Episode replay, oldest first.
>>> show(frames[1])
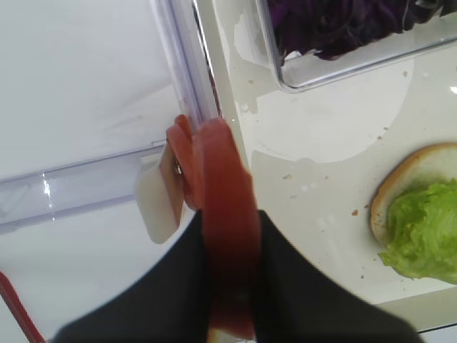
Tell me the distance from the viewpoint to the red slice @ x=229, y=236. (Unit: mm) 95 mm
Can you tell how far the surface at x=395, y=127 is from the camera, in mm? 222 mm
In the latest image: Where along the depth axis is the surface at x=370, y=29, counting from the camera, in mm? 179 mm
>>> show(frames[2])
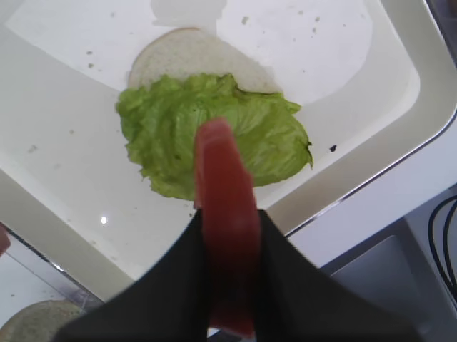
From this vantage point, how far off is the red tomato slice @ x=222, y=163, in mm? 104 mm
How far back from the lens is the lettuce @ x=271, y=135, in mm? 183 mm
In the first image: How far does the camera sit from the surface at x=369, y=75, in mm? 210 mm
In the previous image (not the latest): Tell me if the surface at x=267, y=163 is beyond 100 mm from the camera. yes
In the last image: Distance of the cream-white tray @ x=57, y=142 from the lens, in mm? 208 mm
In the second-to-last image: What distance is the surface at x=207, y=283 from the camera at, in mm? 92 mm
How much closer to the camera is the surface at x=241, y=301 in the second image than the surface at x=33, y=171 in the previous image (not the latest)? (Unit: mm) 121 mm
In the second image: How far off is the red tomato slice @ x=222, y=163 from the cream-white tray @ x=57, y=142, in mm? 144 mm
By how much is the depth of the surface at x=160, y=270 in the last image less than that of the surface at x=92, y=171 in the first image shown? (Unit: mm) 147 mm
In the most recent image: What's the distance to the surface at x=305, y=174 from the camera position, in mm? 230 mm
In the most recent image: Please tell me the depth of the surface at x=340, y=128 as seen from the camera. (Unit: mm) 219 mm
